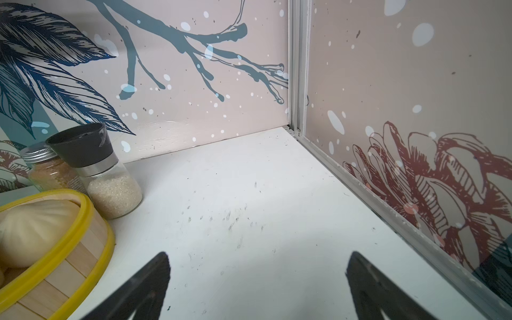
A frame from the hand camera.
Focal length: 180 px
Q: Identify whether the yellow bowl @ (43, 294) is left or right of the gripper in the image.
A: Left
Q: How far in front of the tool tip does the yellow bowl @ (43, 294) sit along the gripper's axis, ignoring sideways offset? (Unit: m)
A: Roughly 0.03 m
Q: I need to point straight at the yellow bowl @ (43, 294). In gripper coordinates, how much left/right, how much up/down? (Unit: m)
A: 0.20 m left, 0.09 m down
